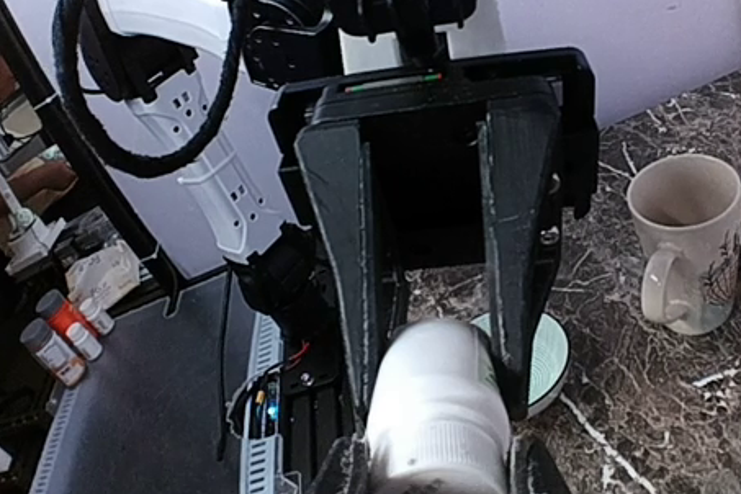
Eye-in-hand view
(1) Suppose the bottle at x=439, y=421 gets towed away from the mug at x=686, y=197. Which side of the bottle at x=439, y=421 is at the front, left or right?
Solution: left
(2) If the bottle at x=439, y=421 is pushed straight away from the mug, which way does the bottle at x=439, y=421 slide in the image, right or left?
Solution: left
(3) With pixel rows counted downward from the top edge, which has the larger row number, the bottle at x=439, y=421 or the mug?
Solution: the bottle
